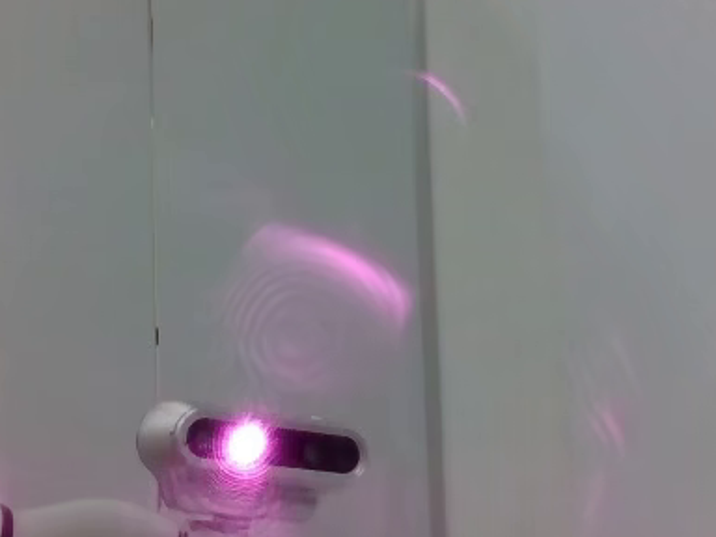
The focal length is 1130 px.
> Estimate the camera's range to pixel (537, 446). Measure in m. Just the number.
1.11
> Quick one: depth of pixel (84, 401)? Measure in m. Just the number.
1.35
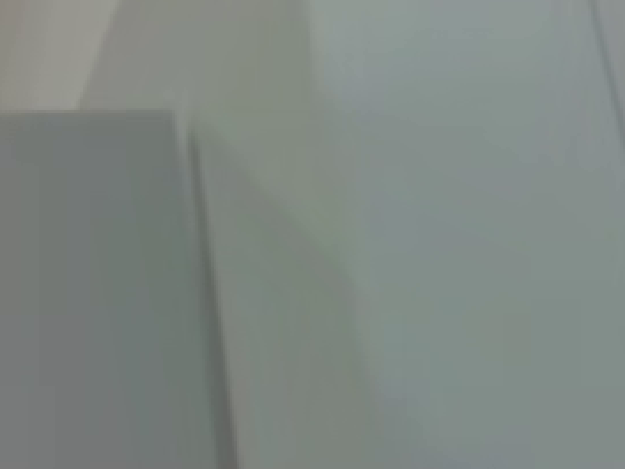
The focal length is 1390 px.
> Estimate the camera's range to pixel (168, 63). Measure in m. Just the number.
1.53
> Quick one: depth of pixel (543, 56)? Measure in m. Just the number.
0.80
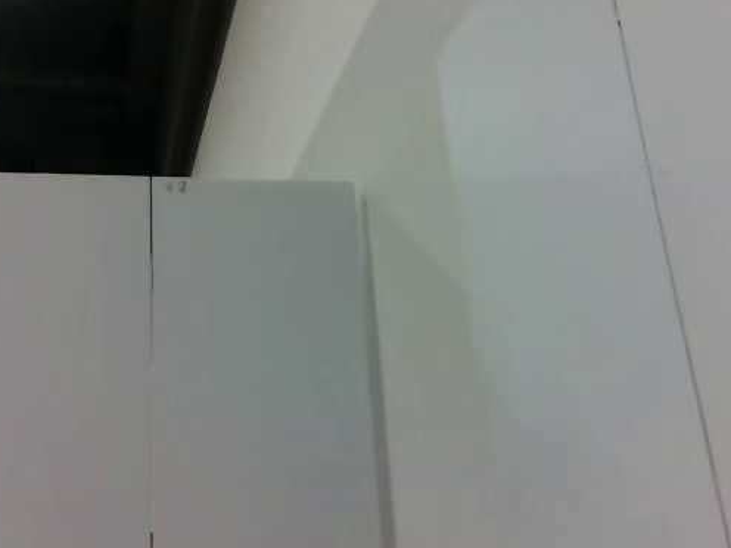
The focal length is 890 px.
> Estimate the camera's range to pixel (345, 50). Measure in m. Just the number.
1.61
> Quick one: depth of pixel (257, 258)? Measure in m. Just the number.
1.46
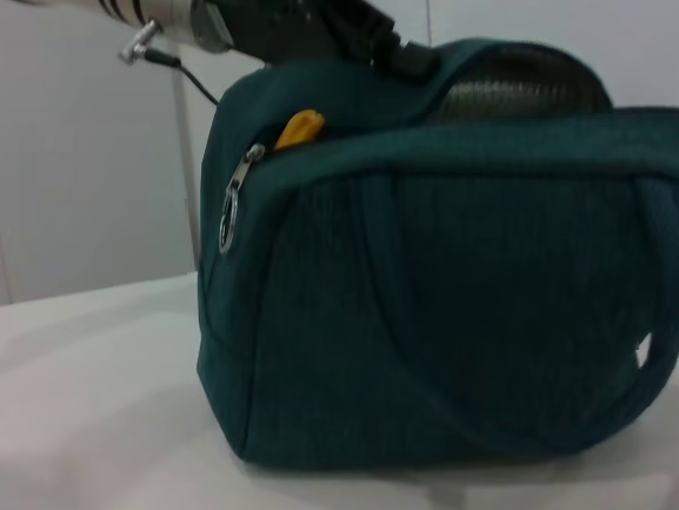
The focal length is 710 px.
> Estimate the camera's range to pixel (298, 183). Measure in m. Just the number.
0.30
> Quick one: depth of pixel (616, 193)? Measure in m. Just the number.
0.30
